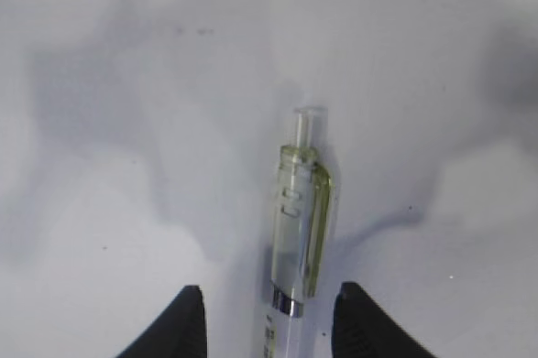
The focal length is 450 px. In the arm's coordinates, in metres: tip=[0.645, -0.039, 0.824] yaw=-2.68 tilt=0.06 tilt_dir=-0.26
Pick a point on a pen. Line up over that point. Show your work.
Pen: at (304, 182)
Where the gripper would land: (268, 262)
Offset right in the picture ≈ 0.011 m
Offset up in the picture ≈ 0.026 m
Picture right, in the arm's axes = (cos(yaw), sin(yaw)) = (cos(-2.68), sin(-2.68)) = (-0.895, -0.445)
Picture up, in the arm's axes = (-sin(yaw), cos(yaw)) = (0.445, -0.895)
Move = offset right * picture right + offset up * picture up = 0.011 * (-0.895, -0.445) + 0.026 * (0.445, -0.895) = (0.002, -0.028) m
Goal = tip + move = (0.645, -0.039) + (0.002, -0.028) = (0.647, -0.067) m
Distance to move = sqrt(0.002^2 + (-0.028)^2) = 0.028 m
Lined up before the move (within 0.02 m)? 0.028 >= 0.02, so no
